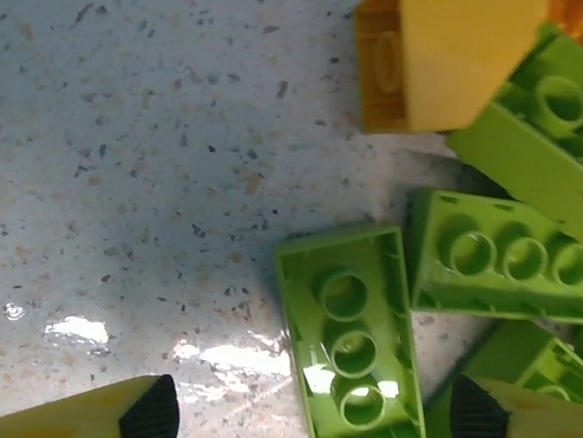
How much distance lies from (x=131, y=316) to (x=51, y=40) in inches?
2.68

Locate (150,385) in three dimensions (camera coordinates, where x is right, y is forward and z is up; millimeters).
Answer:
(-25, 82, -30)

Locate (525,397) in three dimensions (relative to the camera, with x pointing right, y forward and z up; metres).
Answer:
(0.040, 0.076, -0.031)

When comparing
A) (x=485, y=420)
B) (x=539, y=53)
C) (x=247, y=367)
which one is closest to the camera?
(x=485, y=420)

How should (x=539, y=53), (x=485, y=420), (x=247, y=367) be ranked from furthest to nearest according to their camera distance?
(x=247, y=367) → (x=539, y=53) → (x=485, y=420)

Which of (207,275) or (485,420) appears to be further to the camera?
(207,275)

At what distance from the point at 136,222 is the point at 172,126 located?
0.083ft

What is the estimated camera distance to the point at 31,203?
0.365 feet

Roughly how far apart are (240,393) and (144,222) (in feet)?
0.18

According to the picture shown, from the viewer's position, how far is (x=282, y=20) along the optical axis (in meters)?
0.11

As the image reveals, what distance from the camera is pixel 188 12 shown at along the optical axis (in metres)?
0.11

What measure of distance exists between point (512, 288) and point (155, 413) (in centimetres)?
9.8

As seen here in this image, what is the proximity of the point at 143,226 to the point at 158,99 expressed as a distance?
0.03m

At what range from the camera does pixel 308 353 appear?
0.390 ft

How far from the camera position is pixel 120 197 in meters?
0.11

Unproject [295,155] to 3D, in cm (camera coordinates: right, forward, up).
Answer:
(0.1, 11.9, 1.6)

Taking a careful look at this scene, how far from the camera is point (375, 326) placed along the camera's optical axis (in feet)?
0.40

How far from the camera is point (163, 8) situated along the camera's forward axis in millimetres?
109

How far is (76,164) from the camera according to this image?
4.38 inches

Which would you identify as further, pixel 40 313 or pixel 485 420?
pixel 40 313

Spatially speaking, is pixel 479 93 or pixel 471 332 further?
pixel 471 332

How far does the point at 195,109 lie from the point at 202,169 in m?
0.01

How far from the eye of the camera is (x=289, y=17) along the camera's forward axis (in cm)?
11.3
